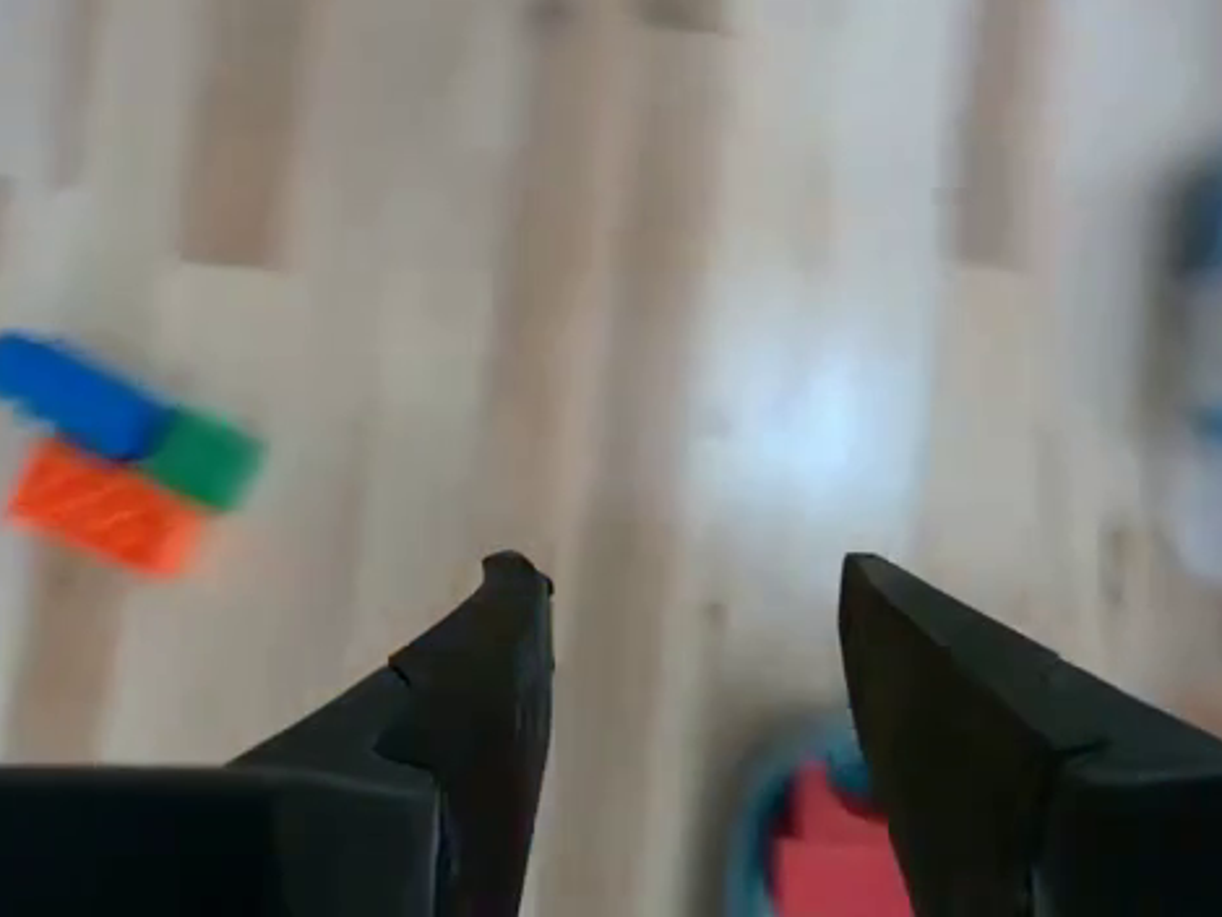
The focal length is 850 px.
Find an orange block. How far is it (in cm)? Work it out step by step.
Location: (84, 498)
Endpoints: (22, 475), (196, 545)
Apparent size = √((196 - 22)² + (545 - 475)²) = 188 px
Physical size ≈ 6.8 cm
Distance = focal length × physical size / apparent size = 850 × 6.8 / 188 = 30.7 cm
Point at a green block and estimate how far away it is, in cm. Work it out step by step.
Location: (207, 459)
Endpoints: (162, 438), (251, 482)
Apparent size = √((251 - 162)² + (482 - 438)²) = 99 px
Physical size ≈ 3.6 cm
Distance = focal length × physical size / apparent size = 850 × 3.6 / 99 = 30.9 cm
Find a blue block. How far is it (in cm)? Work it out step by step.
Location: (108, 418)
Endpoints: (52, 426), (90, 361)
Apparent size = √((90 - 52)² + (426 - 361)²) = 75 px
Physical size ≈ 2.7 cm
Distance = focal length × physical size / apparent size = 850 × 2.7 / 75 = 30.6 cm
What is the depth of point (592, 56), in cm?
33.9
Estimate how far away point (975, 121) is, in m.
0.335
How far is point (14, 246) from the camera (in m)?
0.341
